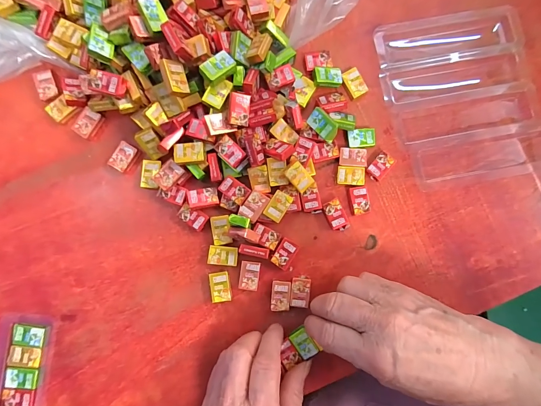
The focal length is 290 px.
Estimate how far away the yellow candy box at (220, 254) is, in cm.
26.2
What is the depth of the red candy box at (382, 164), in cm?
27.3
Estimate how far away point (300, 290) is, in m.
0.261
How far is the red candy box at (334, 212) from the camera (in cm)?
27.0
